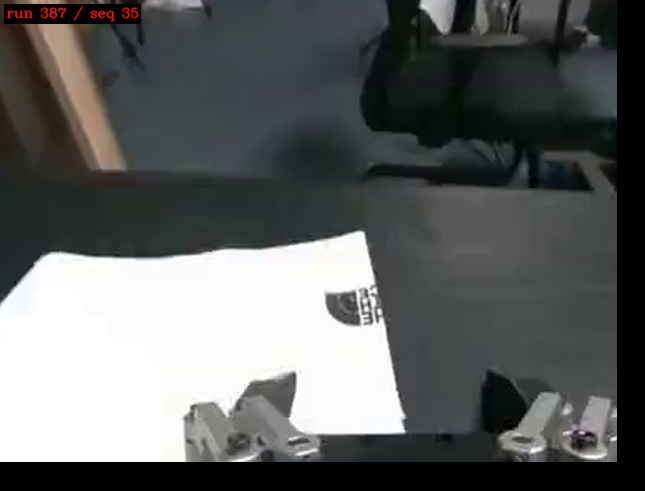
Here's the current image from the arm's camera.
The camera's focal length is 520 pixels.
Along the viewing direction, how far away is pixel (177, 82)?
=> 303.7 cm
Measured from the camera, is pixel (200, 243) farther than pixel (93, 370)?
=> yes
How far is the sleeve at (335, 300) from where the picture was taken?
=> 26.2 cm
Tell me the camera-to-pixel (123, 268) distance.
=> 29.8 cm
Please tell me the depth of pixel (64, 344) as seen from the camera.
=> 25.4 cm
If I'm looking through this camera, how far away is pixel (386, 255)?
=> 29.0 cm
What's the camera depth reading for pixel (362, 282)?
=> 27.1 cm
